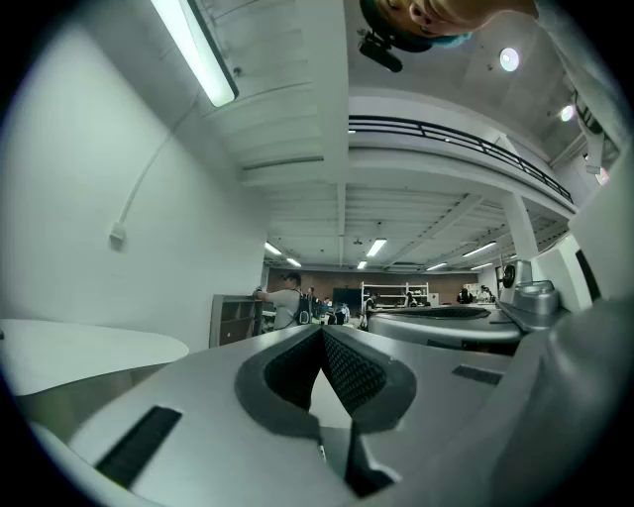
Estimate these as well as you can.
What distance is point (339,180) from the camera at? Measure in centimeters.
Approx. 152 centimeters.
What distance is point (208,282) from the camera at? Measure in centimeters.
Approx. 129 centimeters.
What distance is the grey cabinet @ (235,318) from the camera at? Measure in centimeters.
Approx. 150 centimeters.
